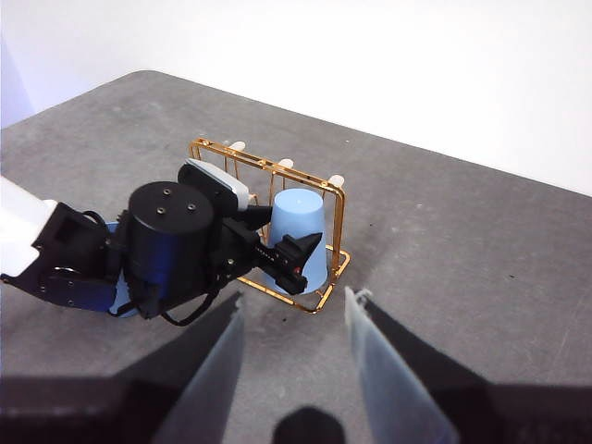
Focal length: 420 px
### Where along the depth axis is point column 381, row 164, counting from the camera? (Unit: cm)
Roughly 82.7 cm from the viewpoint.

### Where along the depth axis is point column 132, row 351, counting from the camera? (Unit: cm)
Roughly 50.5 cm from the viewpoint.

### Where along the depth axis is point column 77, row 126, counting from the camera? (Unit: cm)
Roughly 88.3 cm from the viewpoint.

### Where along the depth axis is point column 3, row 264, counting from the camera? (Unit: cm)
Roughly 31.1 cm from the viewpoint.

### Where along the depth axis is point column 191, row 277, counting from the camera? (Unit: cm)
Roughly 34.1 cm from the viewpoint.

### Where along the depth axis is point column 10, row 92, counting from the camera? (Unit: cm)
Roughly 133.2 cm from the viewpoint.

